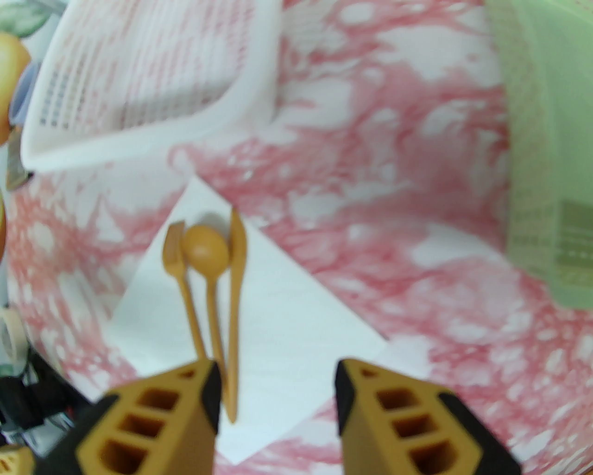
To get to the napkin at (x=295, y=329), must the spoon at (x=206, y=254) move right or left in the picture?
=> right
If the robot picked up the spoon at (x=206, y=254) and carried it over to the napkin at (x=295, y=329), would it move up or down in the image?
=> down
